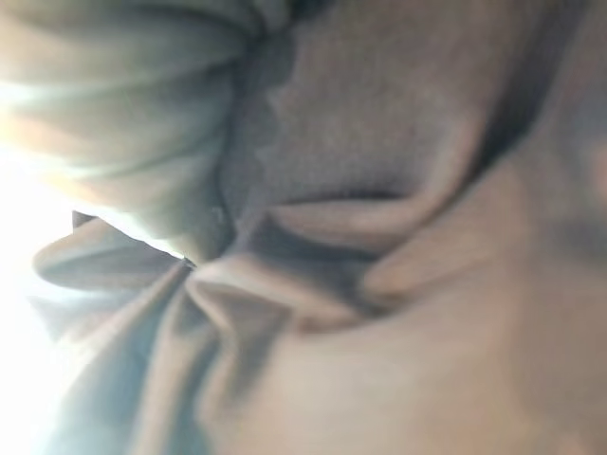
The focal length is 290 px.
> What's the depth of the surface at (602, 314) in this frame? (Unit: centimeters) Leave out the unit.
8.4
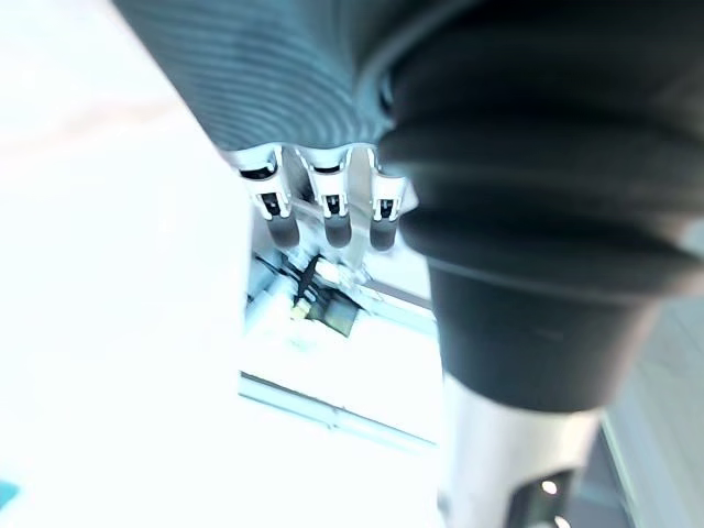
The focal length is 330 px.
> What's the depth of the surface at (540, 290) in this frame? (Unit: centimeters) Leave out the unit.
6.4
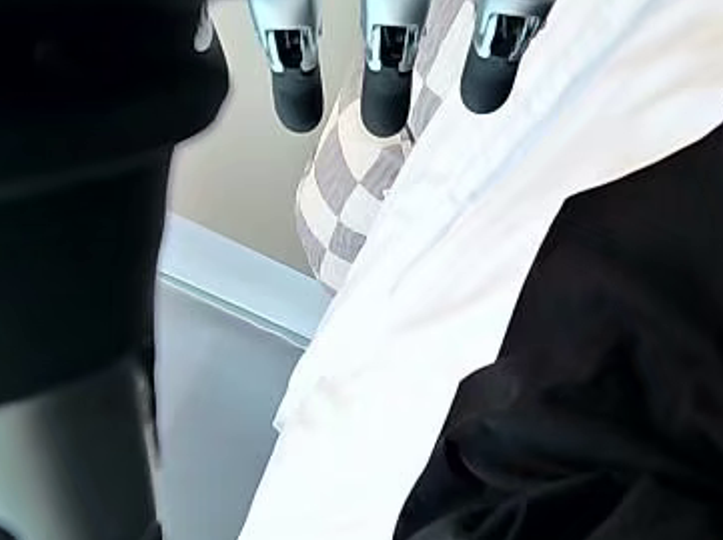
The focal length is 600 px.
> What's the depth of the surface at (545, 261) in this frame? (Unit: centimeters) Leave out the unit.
33.5
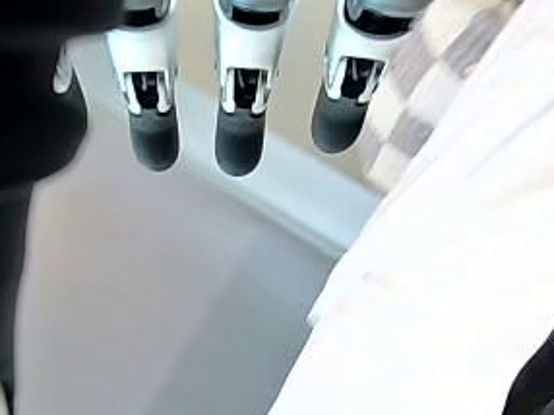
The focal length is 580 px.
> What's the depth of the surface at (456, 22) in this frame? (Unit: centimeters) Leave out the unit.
92.1
